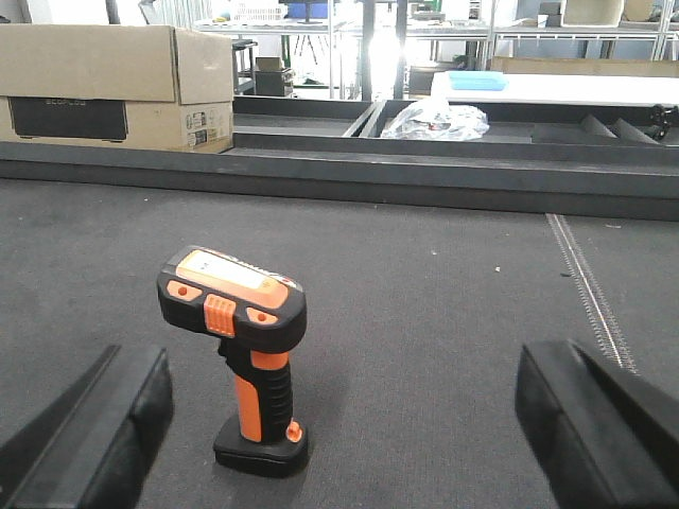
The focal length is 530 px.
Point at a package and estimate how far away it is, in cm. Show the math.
Pixel: (128, 87)
Opposite edges: (114, 146), (117, 25)
Span in pixels = √((117 - 114)² + (146 - 25)²) = 121 px
Physical span ≈ 22.7 cm
Depth = focal length × physical span / span in pixels = 530 × 22.7 / 121 = 99.4 cm
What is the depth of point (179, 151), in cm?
99.4
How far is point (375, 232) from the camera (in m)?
0.847
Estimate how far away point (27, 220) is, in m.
0.916
